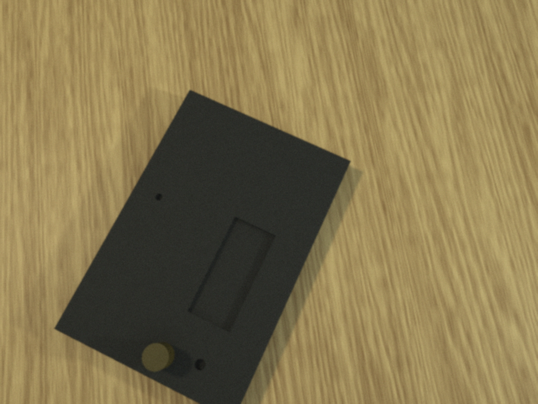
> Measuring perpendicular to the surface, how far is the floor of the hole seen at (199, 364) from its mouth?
0.004 metres
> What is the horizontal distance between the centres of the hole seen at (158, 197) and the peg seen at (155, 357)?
0.088 metres
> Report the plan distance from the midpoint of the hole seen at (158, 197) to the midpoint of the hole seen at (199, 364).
0.096 metres
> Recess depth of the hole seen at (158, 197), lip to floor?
0.003 metres
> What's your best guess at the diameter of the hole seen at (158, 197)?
0.004 metres
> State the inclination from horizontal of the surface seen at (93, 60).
0°
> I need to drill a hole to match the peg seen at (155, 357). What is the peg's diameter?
0.014 metres
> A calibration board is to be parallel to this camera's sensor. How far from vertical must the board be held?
76°
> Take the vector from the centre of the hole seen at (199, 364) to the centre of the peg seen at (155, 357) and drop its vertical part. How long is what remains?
0.021 metres
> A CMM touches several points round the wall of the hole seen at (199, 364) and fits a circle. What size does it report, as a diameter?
0.006 metres
